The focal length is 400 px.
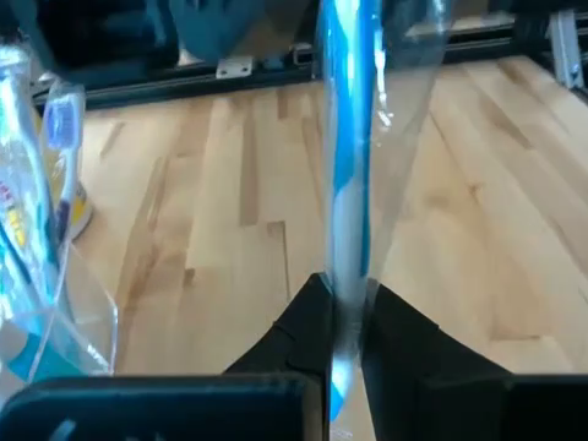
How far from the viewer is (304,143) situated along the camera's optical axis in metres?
0.482

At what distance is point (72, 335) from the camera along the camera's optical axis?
24.5 cm

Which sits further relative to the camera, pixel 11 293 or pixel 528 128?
pixel 528 128

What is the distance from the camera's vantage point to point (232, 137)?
0.508 metres

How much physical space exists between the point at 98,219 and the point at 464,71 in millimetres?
551

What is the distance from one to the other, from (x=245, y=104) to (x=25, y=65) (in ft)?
1.266

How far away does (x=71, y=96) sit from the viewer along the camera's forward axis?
0.220 metres

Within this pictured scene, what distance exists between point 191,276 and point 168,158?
198 millimetres

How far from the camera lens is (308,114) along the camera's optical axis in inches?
21.15

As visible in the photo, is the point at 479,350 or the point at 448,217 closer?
the point at 479,350

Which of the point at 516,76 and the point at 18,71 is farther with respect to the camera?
the point at 516,76

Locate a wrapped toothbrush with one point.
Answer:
(350, 159)

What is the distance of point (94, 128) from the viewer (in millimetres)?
568

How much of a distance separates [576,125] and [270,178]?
38.0 centimetres

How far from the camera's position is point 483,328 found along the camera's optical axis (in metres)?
0.293

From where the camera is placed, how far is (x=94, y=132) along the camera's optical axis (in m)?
0.556

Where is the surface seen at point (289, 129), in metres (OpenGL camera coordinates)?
(-0.005, 0.117, -0.511)

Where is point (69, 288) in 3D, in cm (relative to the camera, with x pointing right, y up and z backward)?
(-14.2, -4.3, -25.4)
